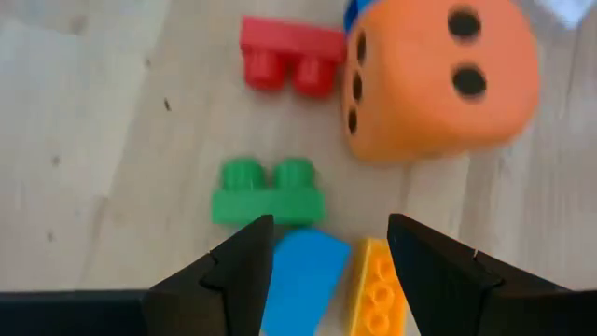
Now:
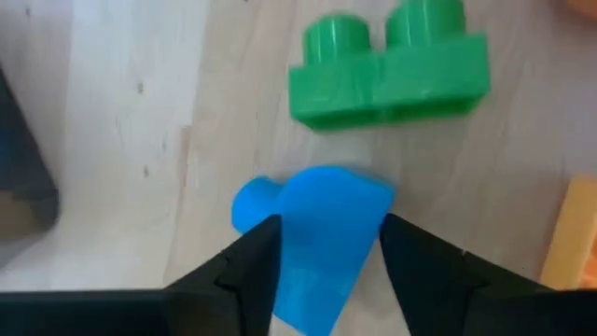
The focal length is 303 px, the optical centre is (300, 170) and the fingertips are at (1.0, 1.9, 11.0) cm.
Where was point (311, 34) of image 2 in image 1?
[227, 170]
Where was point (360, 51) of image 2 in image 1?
[257, 187]
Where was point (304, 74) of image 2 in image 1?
[222, 196]
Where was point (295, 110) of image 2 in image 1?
[215, 216]
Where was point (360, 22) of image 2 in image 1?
[258, 166]
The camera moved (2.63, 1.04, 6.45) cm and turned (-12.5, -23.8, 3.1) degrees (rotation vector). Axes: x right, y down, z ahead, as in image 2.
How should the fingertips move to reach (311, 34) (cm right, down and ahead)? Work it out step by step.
Same point in image 1: (227, 170)
Lens distortion: small
With the camera's turn undone = (227, 170) rotated by (12.5, 23.8, -3.1) degrees = (353, 103)
Shift in y = 103 − 34 = 69 px
Pixels from centre = 103 − 170 = -67 px
Depth = (focal length × move down − pixels from centre × move ahead) ÷ shift = (303 × 1.04 − (-67) × 6.45) ÷ 69 = (315.12 − (-432.15)) ÷ 69 = 747.27 ÷ 69 = 10.8 cm
Right of the camera = (x − centre x) × depth ÷ focal length = (311 − 300) × 10.8 ÷ 303 = 0.4 cm
Down from the camera = (y − centre y) × depth ÷ focal length = (34 − 170) × 10.8 ÷ 303 = -4.8 cm
From the fingertips = (right, down, depth) − fingertips = (0.4, -4.8, 10.8) − (1.0, 1.9, 11.0) = (-0.6, -6.7, -0.2) cm
If I closed now, would that point be between the fingertips? no
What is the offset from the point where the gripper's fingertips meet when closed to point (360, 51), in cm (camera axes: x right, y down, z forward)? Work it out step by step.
Same point in image 1: (257, 187)
Lens distortion: small
With the camera's turn undone = (257, 187) rotated by (12.5, 23.8, -3.1) degrees = (385, 118)
Shift in y = 118 − 51 = 67 px
Pixels from centre = 118 − 170 = -52 px
Depth = (focal length × move down − pixels from centre × move ahead) ÷ shift = (303 × 1.04 − (-52) × 6.45) ÷ 67 = (315.12 − (-335.4)) ÷ 67 = 650.52 ÷ 67 = 9.7 cm
Right of the camera = (x − centre x) × depth ÷ focal length = (360 − 300) × 9.7 ÷ 303 = 1.9 cm
Down from the camera = (y − centre y) × depth ÷ focal length = (51 − 170) × 9.7 ÷ 303 = -3.8 cm
From the fingertips = (right, down, depth) − fingertips = (1.9, -3.8, 9.7) − (1.0, 1.9, 11.0) = (0.9, -5.7, -1.3) cm
If I closed now, would that point be between the fingertips? no
